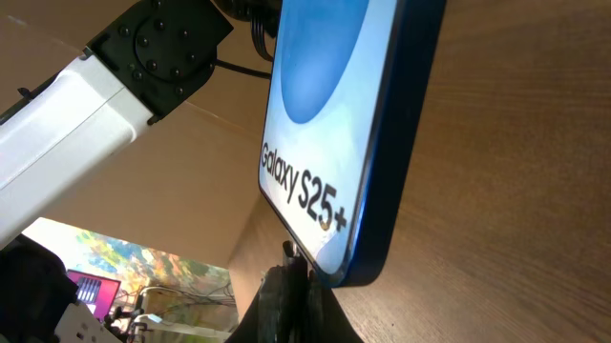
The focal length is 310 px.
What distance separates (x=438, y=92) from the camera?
0.424 metres

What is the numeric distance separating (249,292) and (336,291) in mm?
330

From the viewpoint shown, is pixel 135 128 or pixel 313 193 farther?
pixel 135 128

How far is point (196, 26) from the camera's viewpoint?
0.193 metres

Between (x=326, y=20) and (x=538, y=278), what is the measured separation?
27.8cm

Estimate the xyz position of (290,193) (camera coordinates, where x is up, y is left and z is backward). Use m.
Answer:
(-0.006, 0.003, -0.082)

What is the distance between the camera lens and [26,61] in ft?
2.229

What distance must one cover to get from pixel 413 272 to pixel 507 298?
0.336 ft

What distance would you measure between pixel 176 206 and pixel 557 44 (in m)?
0.833

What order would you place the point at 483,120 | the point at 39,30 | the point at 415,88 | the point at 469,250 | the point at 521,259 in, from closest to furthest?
the point at 415,88 < the point at 521,259 < the point at 469,250 < the point at 483,120 < the point at 39,30

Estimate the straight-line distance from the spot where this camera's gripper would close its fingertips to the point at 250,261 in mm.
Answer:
722

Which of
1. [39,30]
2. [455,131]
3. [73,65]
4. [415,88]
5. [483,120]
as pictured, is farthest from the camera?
[39,30]

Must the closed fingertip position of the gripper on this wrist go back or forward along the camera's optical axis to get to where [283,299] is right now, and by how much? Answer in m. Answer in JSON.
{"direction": "back", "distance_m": 0.023}

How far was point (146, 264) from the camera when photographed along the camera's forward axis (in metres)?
2.290

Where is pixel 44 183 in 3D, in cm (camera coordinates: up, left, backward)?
(-0.9, 17.0, -20.2)

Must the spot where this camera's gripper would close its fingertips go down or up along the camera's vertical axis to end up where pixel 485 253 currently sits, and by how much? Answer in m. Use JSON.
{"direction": "down", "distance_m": 0.043}

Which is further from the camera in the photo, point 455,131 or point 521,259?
point 455,131

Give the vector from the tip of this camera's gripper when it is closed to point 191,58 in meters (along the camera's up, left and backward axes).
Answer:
(0.107, 0.071, -0.104)

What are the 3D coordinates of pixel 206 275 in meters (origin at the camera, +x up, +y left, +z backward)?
(-0.846, 0.769, -2.473)

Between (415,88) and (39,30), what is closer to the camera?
(415,88)

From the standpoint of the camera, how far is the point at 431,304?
315mm

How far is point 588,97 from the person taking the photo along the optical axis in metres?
0.262

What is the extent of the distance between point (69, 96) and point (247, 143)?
658mm

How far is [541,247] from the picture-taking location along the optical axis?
0.250 metres

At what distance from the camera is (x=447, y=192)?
1.149ft

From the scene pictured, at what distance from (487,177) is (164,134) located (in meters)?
0.719

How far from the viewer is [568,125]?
26.7 centimetres
